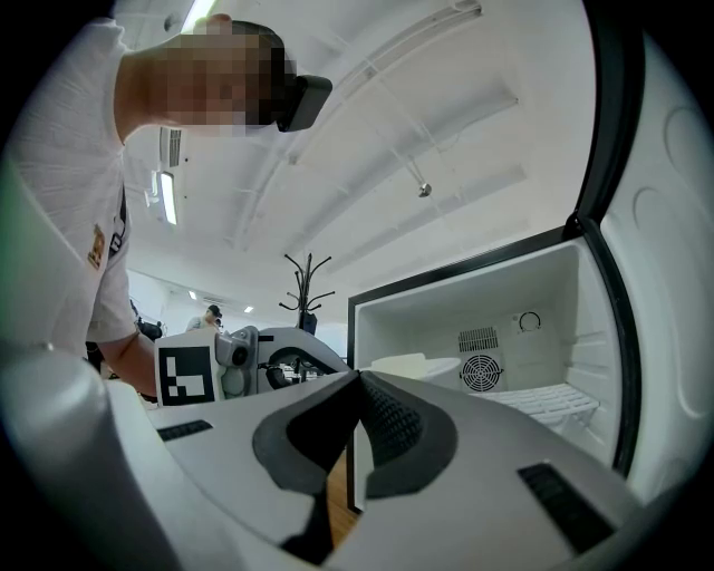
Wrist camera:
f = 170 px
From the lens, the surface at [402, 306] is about 313 mm away.
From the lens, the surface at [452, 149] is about 2112 mm away.
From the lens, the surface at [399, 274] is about 5326 mm away.
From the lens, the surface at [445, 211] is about 3307 mm away.
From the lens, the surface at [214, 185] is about 2451 mm away.
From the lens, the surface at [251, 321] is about 5470 mm away.
